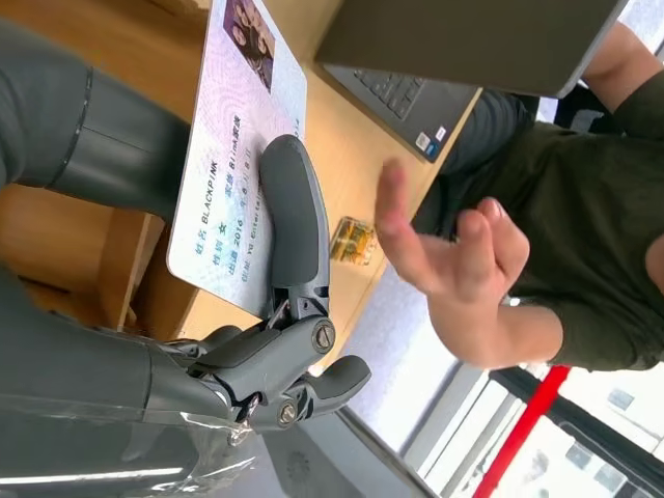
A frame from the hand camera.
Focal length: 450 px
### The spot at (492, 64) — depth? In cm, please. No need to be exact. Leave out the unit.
25

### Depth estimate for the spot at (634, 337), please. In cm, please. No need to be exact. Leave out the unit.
62

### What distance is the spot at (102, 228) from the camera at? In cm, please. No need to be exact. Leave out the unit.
27

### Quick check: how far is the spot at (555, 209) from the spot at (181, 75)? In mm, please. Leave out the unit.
602

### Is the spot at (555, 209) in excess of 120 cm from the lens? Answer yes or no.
No

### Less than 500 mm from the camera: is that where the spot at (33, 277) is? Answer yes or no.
Yes

